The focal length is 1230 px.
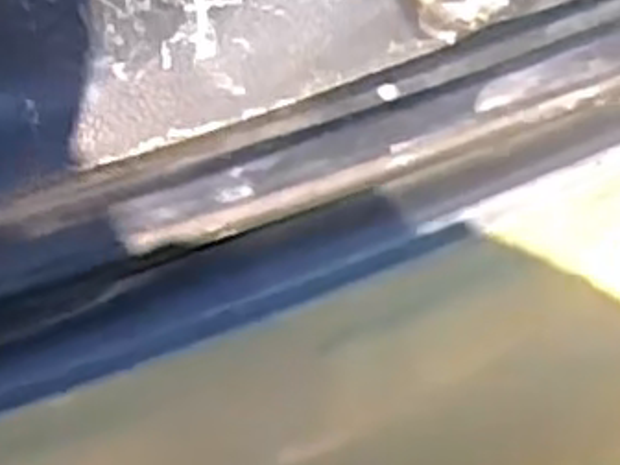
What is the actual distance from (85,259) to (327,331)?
61mm

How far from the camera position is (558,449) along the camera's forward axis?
1.040ft

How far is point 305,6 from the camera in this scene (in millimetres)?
306

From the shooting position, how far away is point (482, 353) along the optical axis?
11.97 inches

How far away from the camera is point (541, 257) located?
1.029 ft

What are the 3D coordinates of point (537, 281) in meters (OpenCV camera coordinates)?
(0.055, 0.012, 0.307)

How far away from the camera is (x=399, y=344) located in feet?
0.98

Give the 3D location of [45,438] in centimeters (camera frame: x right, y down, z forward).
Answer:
(-6.2, 4.8, 28.5)

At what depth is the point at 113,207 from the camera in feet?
0.91

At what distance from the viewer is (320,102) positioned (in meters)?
0.31

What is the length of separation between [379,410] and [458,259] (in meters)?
0.04

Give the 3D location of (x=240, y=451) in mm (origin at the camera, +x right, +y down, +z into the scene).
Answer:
(-16, 51, 291)

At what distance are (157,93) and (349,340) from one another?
76mm

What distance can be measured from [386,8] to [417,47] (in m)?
0.01

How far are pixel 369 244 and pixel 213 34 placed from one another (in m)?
0.07

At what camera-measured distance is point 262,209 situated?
11.20 inches

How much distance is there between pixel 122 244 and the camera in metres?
0.28
